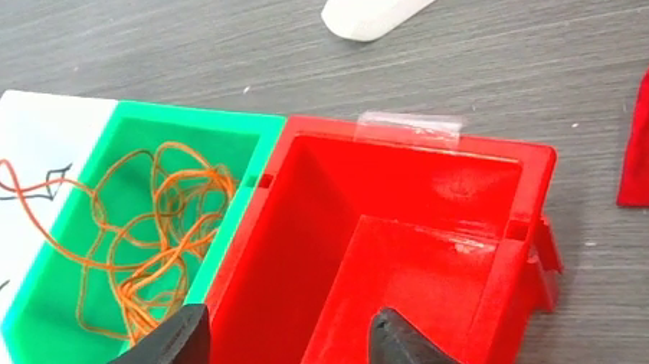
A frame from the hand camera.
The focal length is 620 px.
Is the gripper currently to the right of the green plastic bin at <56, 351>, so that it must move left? yep
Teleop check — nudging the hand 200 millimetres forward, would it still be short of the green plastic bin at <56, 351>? nope
